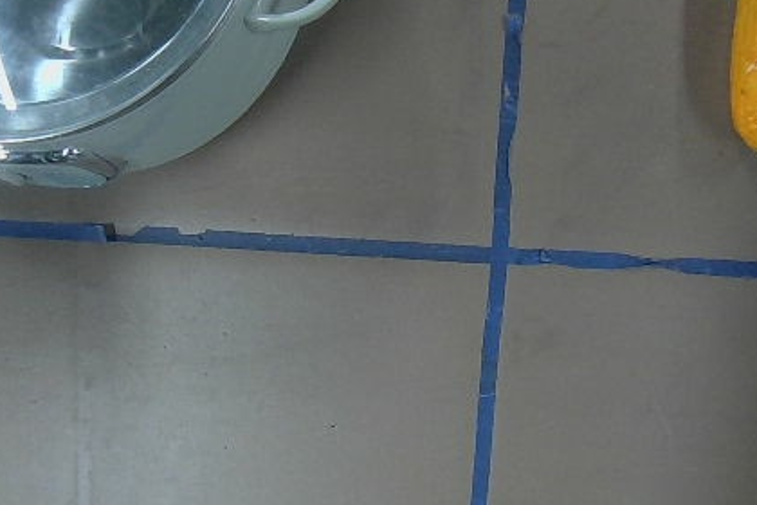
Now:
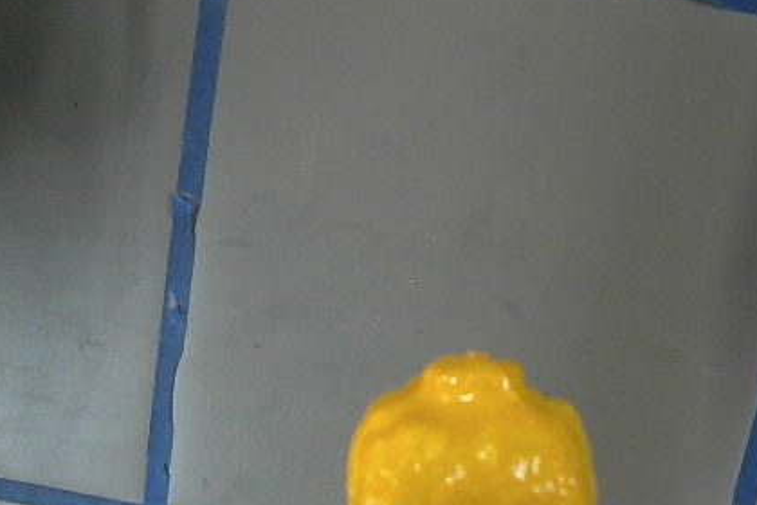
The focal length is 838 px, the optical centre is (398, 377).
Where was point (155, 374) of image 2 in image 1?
[497, 146]
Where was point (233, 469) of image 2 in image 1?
[555, 210]
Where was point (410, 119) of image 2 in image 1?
out of view
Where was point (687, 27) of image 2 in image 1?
out of view
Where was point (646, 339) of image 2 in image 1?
out of view
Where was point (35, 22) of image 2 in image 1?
out of view
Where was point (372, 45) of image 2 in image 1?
out of view
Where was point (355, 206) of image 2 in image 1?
[631, 6]
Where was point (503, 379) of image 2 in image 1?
moved
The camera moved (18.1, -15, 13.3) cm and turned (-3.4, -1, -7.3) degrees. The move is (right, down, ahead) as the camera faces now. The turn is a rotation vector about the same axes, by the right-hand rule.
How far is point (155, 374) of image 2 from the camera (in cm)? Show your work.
Same point in image 1: (497, 146)
Lens distortion: small
With the camera's turn undone = (497, 146) rotated by (3.4, 1, 7.3) degrees = (546, 107)
Shift in x = 546 - 155 = 391 px
Pixels from centre = 546 - 398 = 148 px
Depth = (focal length * move right - pixels from centre * move ahead) / shift = (838 * 18.1 - 148 * 13.3) / 391 = (15167.8 - 1968.4) / 391 = 13199.4 / 391 = 33.8 cm
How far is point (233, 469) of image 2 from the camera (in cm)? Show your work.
Same point in image 1: (555, 210)
Lens distortion: small
With the camera's turn undone = (555, 210) rotated by (3.4, 1, 7.3) degrees = (596, 180)
Shift in x = 596 - 233 = 363 px
Pixels from centre = 596 - 398 = 198 px
Depth = (focal length * move right - pixels from centre * move ahead) / shift = (838 * 18.1 - 198 * 13.3) / 363 = (15167.8 - 2633.4) / 363 = 12534.4 / 363 = 34.5 cm
